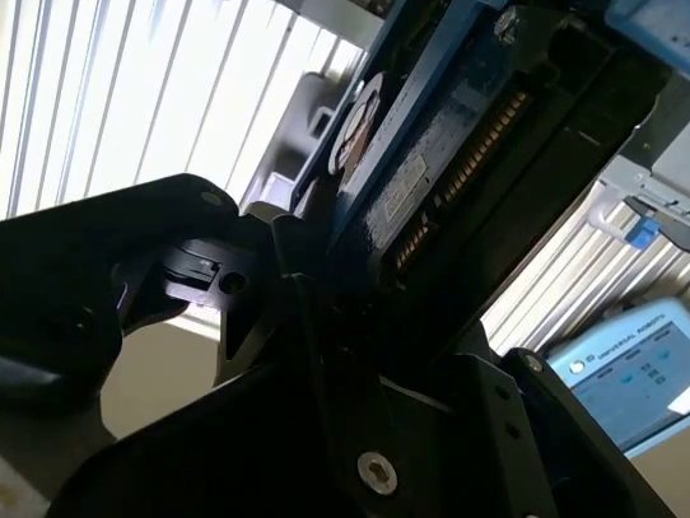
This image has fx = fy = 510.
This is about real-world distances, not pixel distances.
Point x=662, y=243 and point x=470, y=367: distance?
51.0 cm
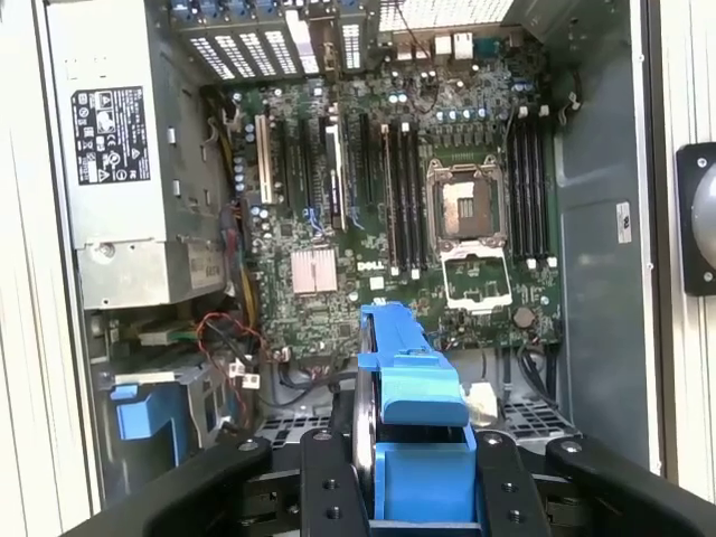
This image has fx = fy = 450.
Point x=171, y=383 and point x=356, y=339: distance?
18.5 cm
